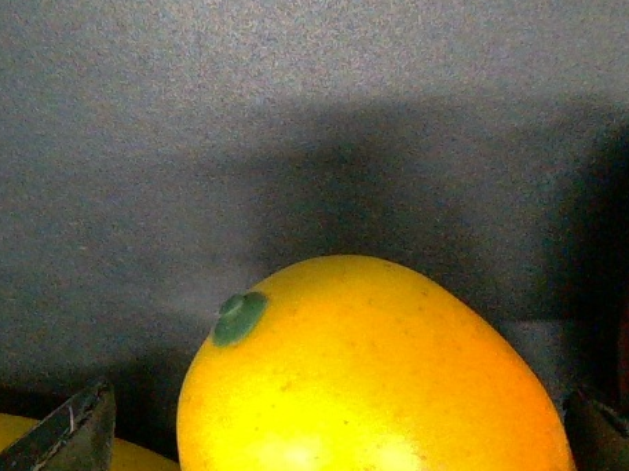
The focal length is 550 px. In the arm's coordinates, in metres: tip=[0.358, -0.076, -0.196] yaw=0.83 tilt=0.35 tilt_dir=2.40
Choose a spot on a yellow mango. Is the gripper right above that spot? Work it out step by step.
Yellow mango: at (377, 453)
Going straight down, the gripper lands at: (338, 402)
Offset right in the image ≈ 0.002 m
Offset up in the image ≈ 0.007 m, after correcting for the viewing angle (in raw pixels, the point is below the landing spot)
Image right, in the arm's axes = (cos(yaw), sin(yaw)) = (cos(0.83), sin(0.83)) = (0.675, 0.738)
Image up, in the arm's axes = (-sin(yaw), cos(yaw)) = (-0.738, 0.675)
Move = offset right × image right + offset up × image up = 0.002 × (0.675, 0.738) + 0.007 × (-0.738, 0.675) = (-0.004, 0.006) m
Target = tip + move = (0.358, -0.076) + (-0.004, 0.006) = (0.354, -0.070) m
Length of the move = √((-0.004)² + 0.006²) = 0.007 m
Lined up (within 0.02 m)? 0.007 < 0.02, so yes
